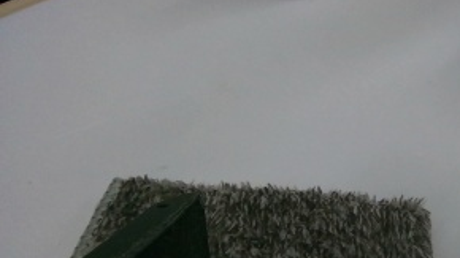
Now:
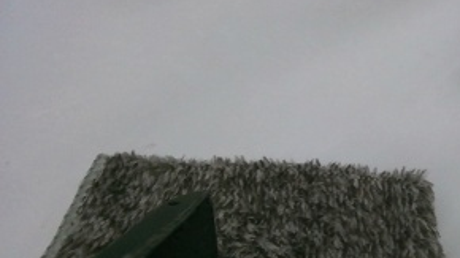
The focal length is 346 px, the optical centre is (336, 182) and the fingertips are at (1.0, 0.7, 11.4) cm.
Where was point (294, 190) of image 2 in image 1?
[296, 217]
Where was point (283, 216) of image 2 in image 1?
[284, 241]
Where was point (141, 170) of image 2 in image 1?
[153, 193]
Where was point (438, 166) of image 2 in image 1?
[437, 193]
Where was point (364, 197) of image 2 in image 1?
[362, 224]
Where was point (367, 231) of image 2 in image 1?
[365, 257]
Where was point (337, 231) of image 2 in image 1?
[335, 257]
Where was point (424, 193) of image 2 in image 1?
[421, 222]
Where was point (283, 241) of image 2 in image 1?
out of view
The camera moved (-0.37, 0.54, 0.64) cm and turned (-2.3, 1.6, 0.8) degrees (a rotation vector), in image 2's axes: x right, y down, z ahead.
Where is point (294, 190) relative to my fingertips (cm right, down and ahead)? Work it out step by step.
In image 1: (296, 217)
Lens distortion: small
With the camera's turn undone = (296, 217) rotated by (2.3, -1.6, -0.8) degrees = (287, 204)
Shift in y = 204 − 190 = 14 px
Pixels from centre = 204 − 182 = 22 px
Depth = (focal length × move down − pixels from centre × move ahead) / shift = (346 × 0.54 − 22 × 0.64) / 14 = (186.84 − 14.08) / 14 = 172.76 / 14 = 12.3 cm
Right of the camera = (x − centre x) × depth / focal length = (294 − 336) × 12.3 / 346 = -1.5 cm
Down from the camera = (y − centre y) × depth / focal length = (190 − 182) × 12.3 / 346 = 0.3 cm
Offset = (right, down, depth) − fingertips = (-1.5, 0.3, 12.3) − (1.0, 0.7, 11.4) = (-2.5, -0.4, 0.9) cm
Between the fingers? maybe
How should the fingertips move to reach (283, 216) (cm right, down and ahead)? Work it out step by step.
In image 1: (284, 241)
Lens distortion: small
With the camera's turn undone = (284, 241) rotated by (2.3, -1.6, -0.8) degrees = (275, 228)
Shift in y = 228 − 216 = 12 px
Pixels from centre = 228 − 182 = 46 px
Depth = (focal length × move down − pixels from centre × move ahead) / shift = (346 × 0.54 − 46 × 0.64) / 12 = (186.84 − 29.44) / 12 = 157.4 / 12 = 13.1 cm
Right of the camera = (x − centre x) × depth / focal length = (283 − 336) × 13.1 / 346 = -2.0 cm
Down from the camera = (y − centre y) × depth / focal length = (216 − 182) × 13.1 / 346 = 1.3 cm
Offset = (right, down, depth) − fingertips = (-2.0, 1.3, 13.1) − (1.0, 0.7, 11.4) = (-3.0, 0.6, 1.7) cm
Between the fingers? no
